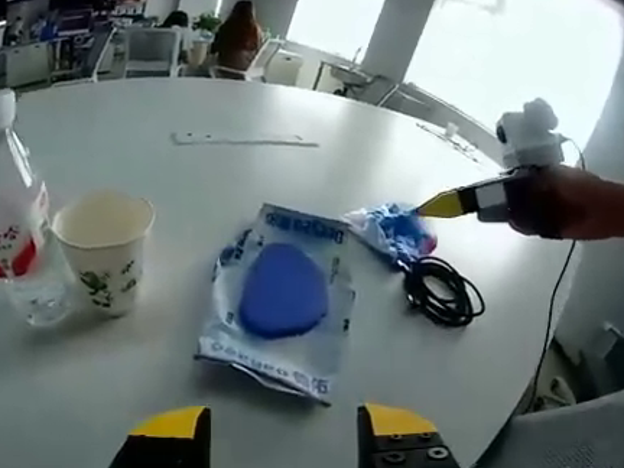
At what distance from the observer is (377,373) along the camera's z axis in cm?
23.4

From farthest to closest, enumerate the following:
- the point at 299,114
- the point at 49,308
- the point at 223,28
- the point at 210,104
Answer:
the point at 223,28 → the point at 299,114 → the point at 210,104 → the point at 49,308

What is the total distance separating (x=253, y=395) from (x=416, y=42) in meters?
3.160

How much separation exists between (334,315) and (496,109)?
8.905 feet

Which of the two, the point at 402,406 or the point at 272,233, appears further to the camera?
the point at 272,233

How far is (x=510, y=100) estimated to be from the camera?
1998 mm

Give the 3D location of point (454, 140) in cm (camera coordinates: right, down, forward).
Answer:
(80.1, -54.3, 153.3)

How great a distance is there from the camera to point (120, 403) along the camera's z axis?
5.75 inches

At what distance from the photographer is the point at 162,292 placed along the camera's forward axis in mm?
228

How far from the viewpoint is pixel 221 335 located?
0.204 metres

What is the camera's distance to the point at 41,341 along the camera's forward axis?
0.150m

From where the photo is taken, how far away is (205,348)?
18.1 cm

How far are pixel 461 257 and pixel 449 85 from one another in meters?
2.639

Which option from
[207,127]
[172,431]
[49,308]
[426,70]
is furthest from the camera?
[426,70]

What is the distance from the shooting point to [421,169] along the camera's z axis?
750 mm

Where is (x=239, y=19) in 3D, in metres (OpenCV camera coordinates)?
(-0.532, -1.785, 1.994)

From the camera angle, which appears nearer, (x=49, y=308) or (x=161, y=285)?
(x=49, y=308)

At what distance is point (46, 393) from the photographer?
12.4cm

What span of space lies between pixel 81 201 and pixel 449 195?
0.330 meters

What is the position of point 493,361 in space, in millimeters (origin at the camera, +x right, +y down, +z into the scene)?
(218, 140, 290)

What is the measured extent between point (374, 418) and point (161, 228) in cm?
27.3

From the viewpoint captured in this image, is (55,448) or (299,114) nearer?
(55,448)

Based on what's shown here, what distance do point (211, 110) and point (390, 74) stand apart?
8.860ft
